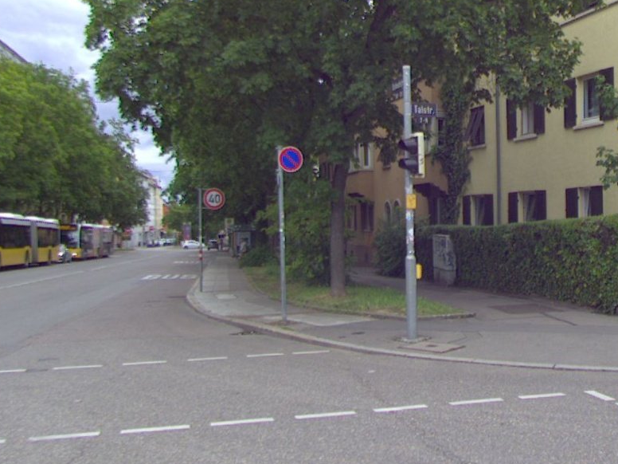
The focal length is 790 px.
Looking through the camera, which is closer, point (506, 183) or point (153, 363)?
point (153, 363)

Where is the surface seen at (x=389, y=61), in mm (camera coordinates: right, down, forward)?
(1551, -3124, 15036)

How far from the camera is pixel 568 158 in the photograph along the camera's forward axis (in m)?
21.3

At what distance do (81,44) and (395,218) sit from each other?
18277 millimetres

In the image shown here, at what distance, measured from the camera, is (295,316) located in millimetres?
14775

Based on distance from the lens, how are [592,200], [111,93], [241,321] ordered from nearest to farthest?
[241,321] < [111,93] < [592,200]

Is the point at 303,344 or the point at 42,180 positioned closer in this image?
the point at 303,344

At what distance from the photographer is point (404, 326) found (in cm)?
1243

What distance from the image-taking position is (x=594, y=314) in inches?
493

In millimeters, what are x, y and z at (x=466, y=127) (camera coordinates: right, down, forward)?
(5613, -3575, 27547)

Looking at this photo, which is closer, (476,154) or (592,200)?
(592,200)

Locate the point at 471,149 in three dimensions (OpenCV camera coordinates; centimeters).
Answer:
(572, -278, 2720)

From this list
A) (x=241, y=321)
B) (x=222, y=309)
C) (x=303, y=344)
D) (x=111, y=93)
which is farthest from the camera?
(x=222, y=309)

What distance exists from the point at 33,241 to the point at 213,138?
23.5 metres

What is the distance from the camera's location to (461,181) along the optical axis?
27.9 meters

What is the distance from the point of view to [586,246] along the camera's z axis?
544 inches

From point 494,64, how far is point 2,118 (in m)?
44.4

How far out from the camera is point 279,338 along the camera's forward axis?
503 inches

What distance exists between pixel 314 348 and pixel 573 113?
1264 cm

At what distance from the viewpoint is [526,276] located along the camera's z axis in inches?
682

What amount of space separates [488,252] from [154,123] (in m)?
8.53

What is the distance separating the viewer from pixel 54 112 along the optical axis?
6946cm

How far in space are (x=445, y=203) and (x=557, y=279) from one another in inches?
550
